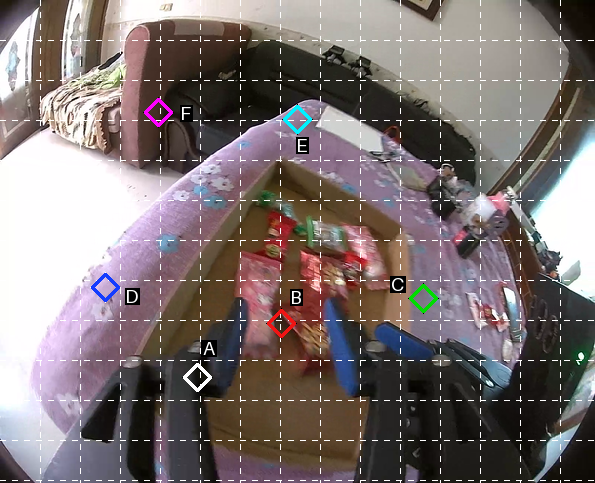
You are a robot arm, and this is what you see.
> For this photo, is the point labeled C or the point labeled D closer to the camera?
That would be the point labeled D.
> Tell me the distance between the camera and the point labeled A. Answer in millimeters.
It's roughly 64 mm from the lens.
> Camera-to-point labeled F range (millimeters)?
Close to 984 mm.
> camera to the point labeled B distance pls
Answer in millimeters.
The camera is 198 mm from the point labeled B.
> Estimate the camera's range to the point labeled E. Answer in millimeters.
I'd say 474 mm.
